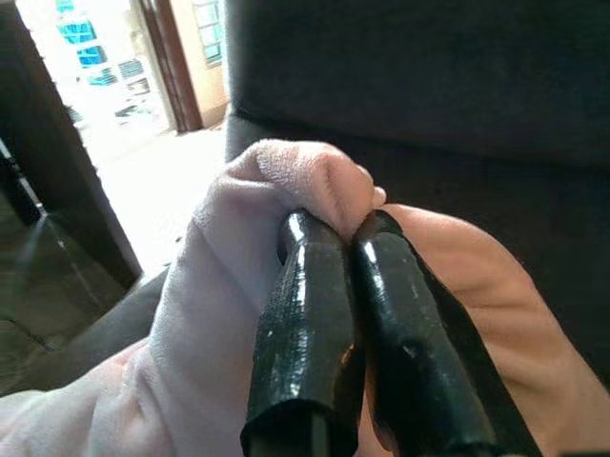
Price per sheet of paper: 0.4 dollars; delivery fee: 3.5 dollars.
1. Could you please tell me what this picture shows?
Two glossy black gripper fingers are pinching a soft, pale pink-to-peach cloth in front of a dark upholstered surface.
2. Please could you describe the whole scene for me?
In the foreground, a pair of shiny black fingers holds a bunched-up piece of soft fabric that looks pale on the left and peach on the right. Behind it is a large dark surface that looks like the seat and back of a sofa. Strong daylight comes in from the upper left, where a pale wall can also be seen.
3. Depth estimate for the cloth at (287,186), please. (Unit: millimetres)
Approximately 89 millimetres.
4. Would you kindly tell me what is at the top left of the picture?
It is a bright opening, which looks like a doorway, with a dark brown frame.
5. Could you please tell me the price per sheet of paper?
0.4 dollars per sheet.
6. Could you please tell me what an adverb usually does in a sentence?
An adverb usually modifies a verb, an adjective or another adverb.
